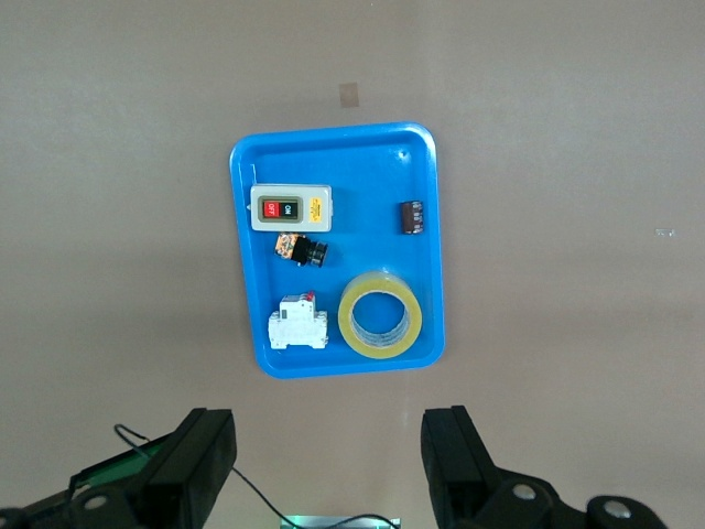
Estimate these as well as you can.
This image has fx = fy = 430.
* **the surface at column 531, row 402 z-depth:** 64.6cm
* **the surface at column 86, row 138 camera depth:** 56.3cm
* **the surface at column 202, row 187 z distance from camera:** 57.7cm
